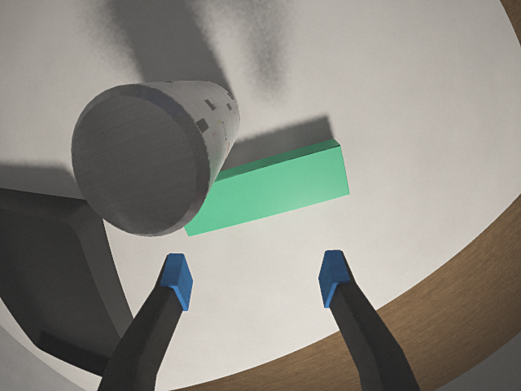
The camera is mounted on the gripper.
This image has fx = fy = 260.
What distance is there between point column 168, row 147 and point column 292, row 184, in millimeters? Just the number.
127

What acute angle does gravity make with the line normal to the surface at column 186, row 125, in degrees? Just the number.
45

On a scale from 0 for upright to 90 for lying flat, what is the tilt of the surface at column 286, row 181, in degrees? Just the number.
90

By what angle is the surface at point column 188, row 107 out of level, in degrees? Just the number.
89

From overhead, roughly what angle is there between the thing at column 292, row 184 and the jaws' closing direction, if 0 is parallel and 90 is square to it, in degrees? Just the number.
17

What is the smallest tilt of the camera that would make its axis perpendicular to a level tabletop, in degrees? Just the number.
25

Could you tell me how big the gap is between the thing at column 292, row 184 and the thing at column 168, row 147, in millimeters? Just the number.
14

